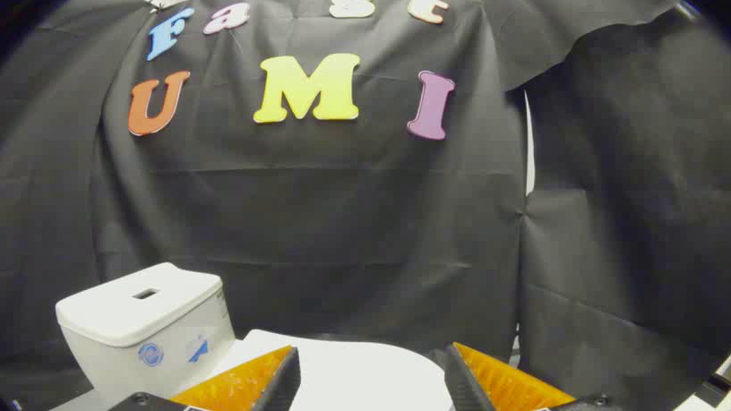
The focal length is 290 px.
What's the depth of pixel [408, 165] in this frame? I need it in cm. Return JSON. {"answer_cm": 108.3}
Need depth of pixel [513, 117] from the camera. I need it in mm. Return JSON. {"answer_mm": 972}
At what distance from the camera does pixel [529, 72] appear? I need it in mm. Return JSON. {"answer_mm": 803}
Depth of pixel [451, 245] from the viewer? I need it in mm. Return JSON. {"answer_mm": 1119}
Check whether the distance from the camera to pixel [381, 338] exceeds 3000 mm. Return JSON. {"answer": false}
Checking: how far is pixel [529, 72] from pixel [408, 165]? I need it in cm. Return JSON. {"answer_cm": 63.8}
